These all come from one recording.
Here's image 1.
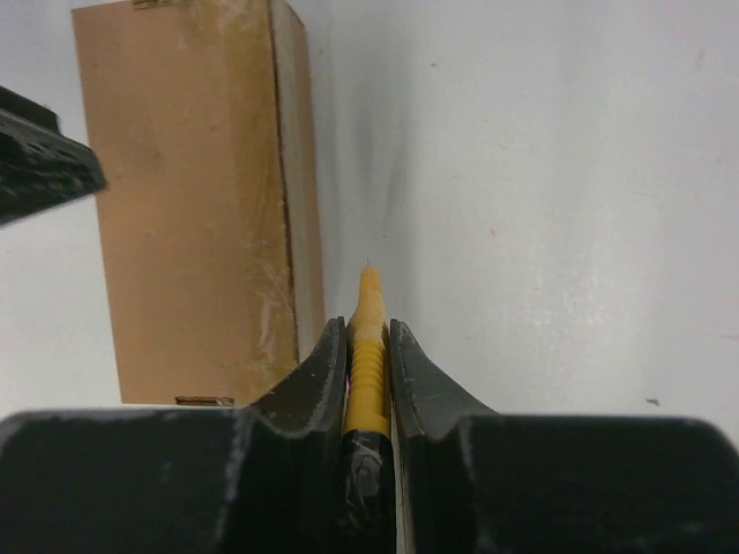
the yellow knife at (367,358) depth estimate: 11.2 cm
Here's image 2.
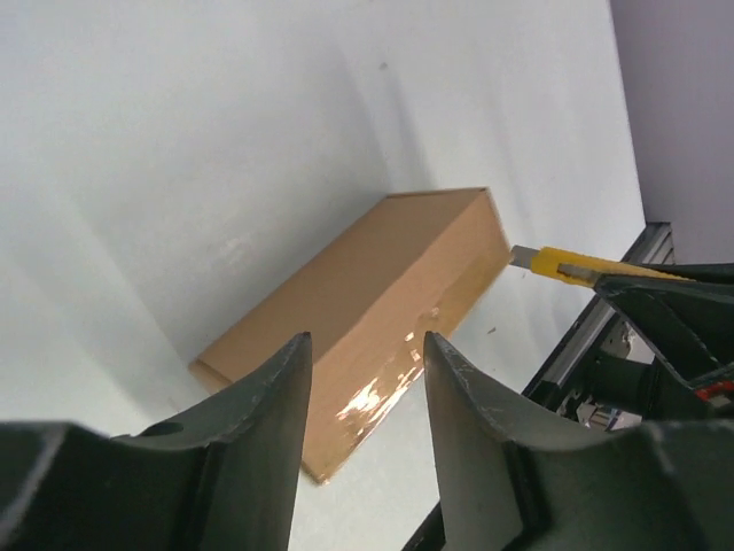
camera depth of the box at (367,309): 21.3 cm
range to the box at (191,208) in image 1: 19.4 cm
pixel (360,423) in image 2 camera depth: 21.5 cm
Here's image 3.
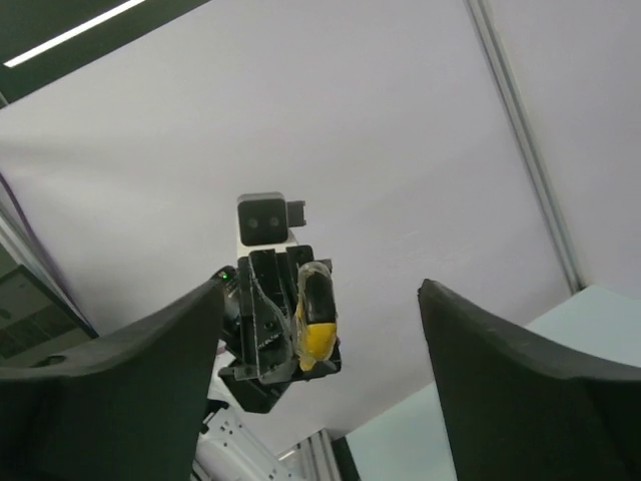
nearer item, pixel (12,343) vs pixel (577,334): Pixel (12,343)
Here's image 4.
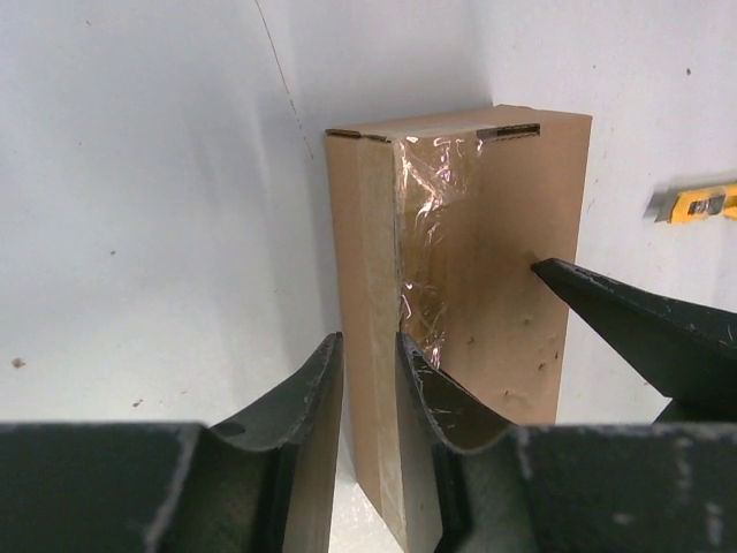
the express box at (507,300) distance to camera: 18.5 cm
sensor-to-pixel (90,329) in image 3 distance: 69.1 cm
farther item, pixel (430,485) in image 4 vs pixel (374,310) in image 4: Pixel (374,310) in image 4
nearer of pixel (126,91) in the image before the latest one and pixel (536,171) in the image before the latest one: Pixel (126,91) in the image before the latest one
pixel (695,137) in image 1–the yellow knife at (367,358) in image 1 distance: 19.0 cm
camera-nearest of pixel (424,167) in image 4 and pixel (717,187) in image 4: Pixel (424,167) in image 4
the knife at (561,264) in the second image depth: 30.0 cm
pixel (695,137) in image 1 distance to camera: 20.1 cm
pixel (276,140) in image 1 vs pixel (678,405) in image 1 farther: Pixel (678,405) in image 1
